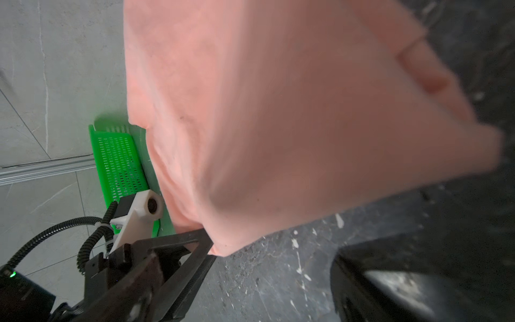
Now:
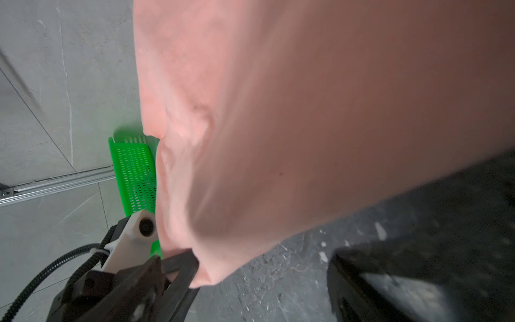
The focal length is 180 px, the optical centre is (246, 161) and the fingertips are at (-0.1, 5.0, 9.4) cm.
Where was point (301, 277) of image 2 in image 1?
[276, 262]
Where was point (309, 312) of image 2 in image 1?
[281, 292]
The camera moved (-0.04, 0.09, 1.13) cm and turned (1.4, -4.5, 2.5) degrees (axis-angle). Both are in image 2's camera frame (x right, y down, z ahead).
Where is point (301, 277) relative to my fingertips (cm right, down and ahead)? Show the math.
Same point in image 1: (276, 262)
Lens distortion: small
With the camera's turn undone = (276, 262) rotated by (-1.4, 4.5, -2.5) degrees = (296, 268)
Parallax in y = 268 − 277 = -9 px, too small to triangulate
Estimated depth ≈ 11.6 cm
Right of the camera ≈ 3.6 cm
Down from the camera ≈ 7.0 cm
From the fingertips = (right, down, depth) − fingertips = (3.6, 7.0, 11.6) − (-0.1, 5.0, 9.4) = (3.7, 2.0, 2.2) cm
Would the fingertips close on that exact spot? no
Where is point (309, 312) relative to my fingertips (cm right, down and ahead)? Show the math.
Same point in image 1: (281, 292)
Lens distortion: small
With the camera's turn undone = (281, 292) rotated by (-1.4, 4.5, -2.5) degrees = (303, 300)
Parallax in y = 300 − 312 = -12 px
Pixels from centre = 300 − 161 = 139 px
Depth = (focal length × move down − pixels from centre × move ahead) ÷ parallax = (180 × 0.09 − 139 × 1.13) ÷ (-12) = (16.2 − 157.07) ÷ (-12) = -140.87 ÷ (-12) = 11.7 cm
Right of the camera ≈ 4.1 cm
Down from the camera ≈ 9.2 cm
From the fingertips = (right, down, depth) − fingertips = (4.1, 9.2, 11.7) − (-0.1, 5.0, 9.4) = (4.2, 4.2, 2.3) cm
Would the fingertips close on that exact spot? no
